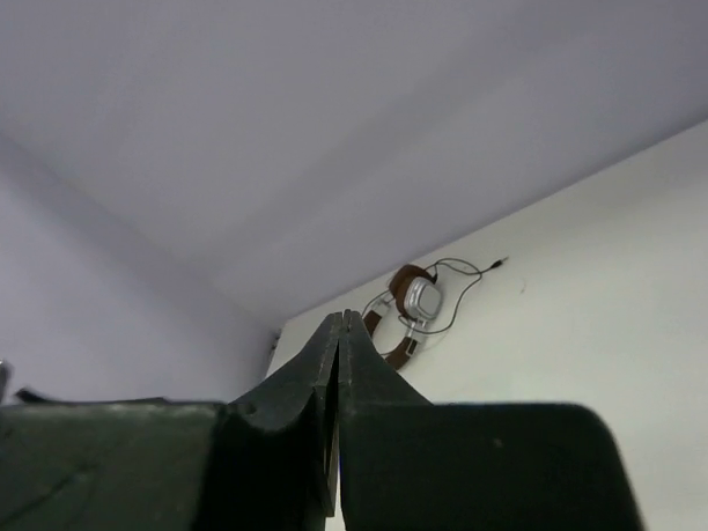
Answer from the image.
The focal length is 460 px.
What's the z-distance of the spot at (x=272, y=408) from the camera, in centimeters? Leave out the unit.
7.5
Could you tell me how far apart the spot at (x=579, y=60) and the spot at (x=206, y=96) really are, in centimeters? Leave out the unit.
58.9
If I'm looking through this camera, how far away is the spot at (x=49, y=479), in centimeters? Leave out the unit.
3.1
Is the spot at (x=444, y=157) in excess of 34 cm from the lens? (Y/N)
Y
